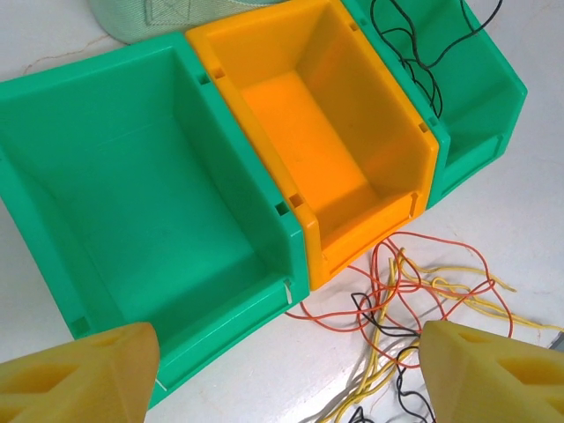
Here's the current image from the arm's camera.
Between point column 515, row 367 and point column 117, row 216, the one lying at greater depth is point column 117, row 216.
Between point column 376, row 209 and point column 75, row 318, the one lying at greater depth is point column 376, row 209.
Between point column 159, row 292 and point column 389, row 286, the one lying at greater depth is point column 389, row 286.
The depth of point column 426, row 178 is 25 cm.
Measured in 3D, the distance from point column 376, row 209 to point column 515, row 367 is 20 cm.
